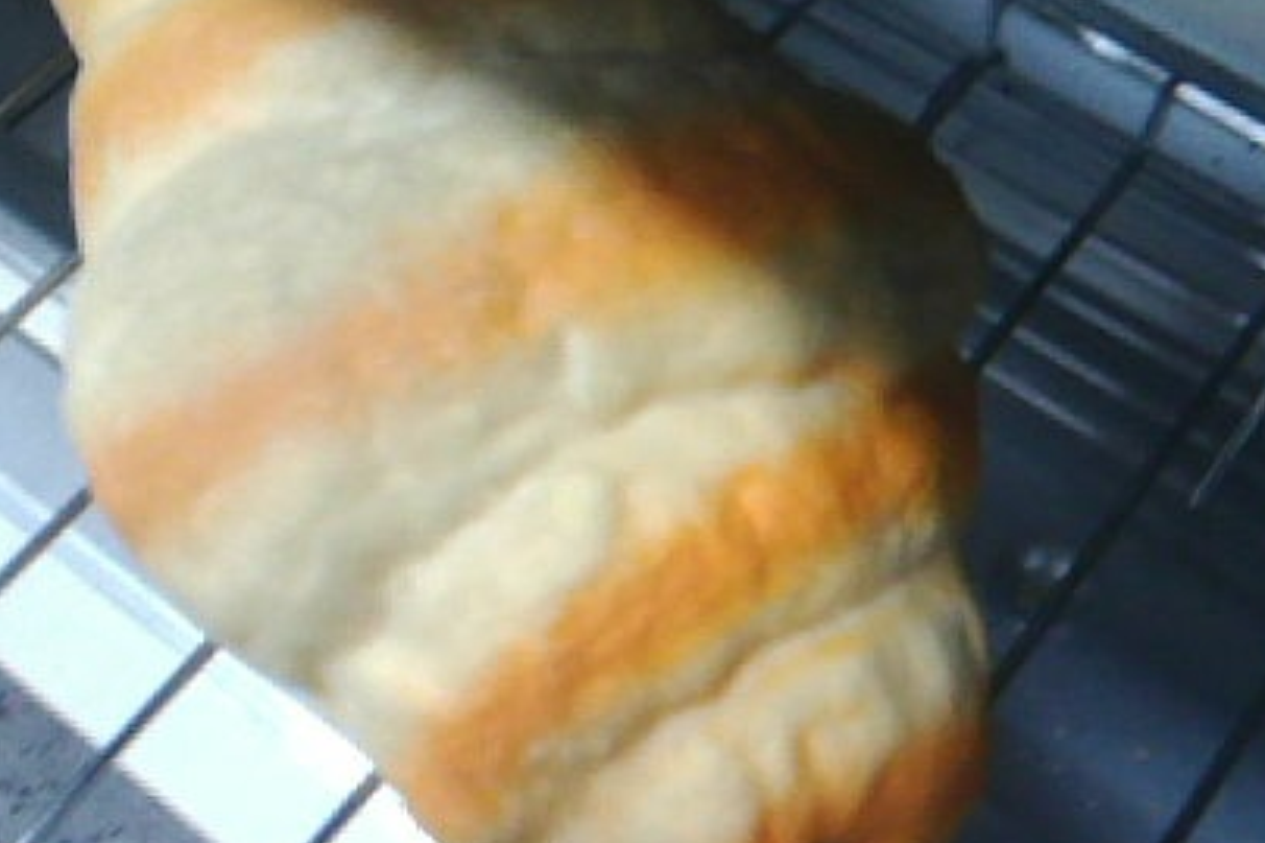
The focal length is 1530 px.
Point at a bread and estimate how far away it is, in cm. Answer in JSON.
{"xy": [530, 427], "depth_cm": 11.5}
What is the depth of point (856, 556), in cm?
11.8
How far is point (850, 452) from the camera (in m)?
0.119
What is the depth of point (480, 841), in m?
0.117
